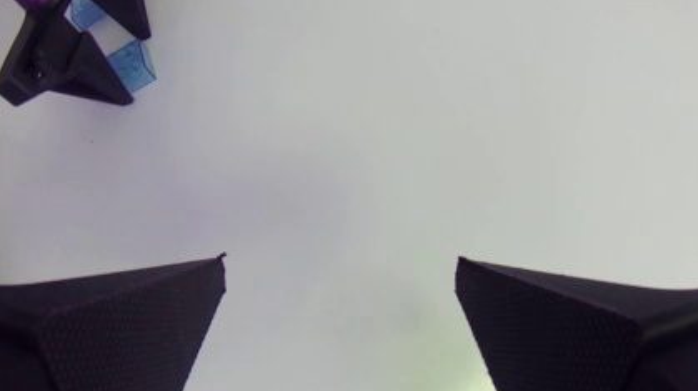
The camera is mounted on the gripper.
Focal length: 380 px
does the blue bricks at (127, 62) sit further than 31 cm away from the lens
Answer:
No.
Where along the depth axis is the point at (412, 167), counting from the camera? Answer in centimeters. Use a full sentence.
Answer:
The estimated depth of the point at (412, 167) from the camera is 22.5 cm.
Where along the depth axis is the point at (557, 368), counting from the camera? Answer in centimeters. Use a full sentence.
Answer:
The point at (557, 368) has a depth from the camera of 6.2 cm.
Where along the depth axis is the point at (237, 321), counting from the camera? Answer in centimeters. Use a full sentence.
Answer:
From the lens, the point at (237, 321) is about 20.5 cm away.
